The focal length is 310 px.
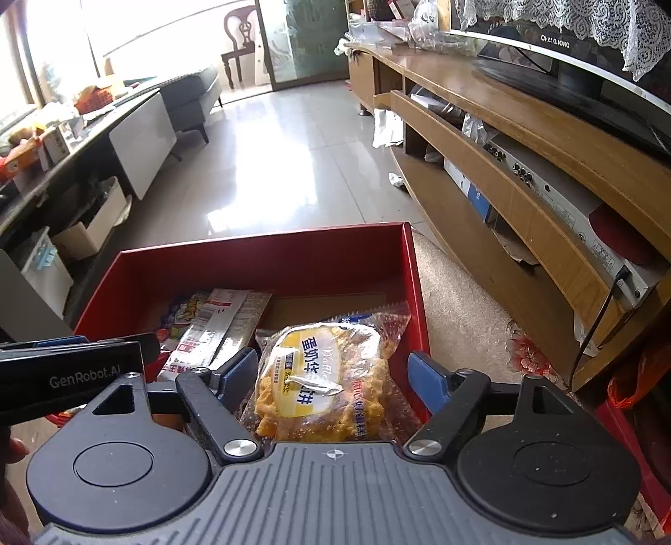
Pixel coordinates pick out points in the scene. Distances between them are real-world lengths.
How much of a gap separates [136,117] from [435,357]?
118.1 cm

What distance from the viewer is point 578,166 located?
20.2cm

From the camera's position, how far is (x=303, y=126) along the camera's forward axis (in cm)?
134.8

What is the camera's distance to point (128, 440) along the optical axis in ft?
0.167

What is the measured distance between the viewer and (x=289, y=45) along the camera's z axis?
1.877 m

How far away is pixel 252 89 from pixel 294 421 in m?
2.833

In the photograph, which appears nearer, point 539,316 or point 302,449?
point 302,449

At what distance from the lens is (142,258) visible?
26.0 cm

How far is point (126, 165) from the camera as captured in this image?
2.538ft

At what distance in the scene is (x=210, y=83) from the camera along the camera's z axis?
1328 millimetres

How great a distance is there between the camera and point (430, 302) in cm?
25.6

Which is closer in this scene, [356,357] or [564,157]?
[356,357]

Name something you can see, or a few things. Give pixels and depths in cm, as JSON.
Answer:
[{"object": "yellow waffle bag", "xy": [327, 377], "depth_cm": 11.4}, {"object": "silver packet", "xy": [222, 327], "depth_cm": 22.6}, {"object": "long wooden TV cabinet", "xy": [505, 185], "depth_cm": 33.2}]

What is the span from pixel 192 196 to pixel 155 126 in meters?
0.387

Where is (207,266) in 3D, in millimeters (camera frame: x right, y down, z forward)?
(-113, -15, 262)

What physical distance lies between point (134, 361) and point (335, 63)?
8.639 ft

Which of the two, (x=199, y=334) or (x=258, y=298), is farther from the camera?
(x=258, y=298)

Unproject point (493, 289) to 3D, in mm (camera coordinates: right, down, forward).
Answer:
(247, 9, 446)
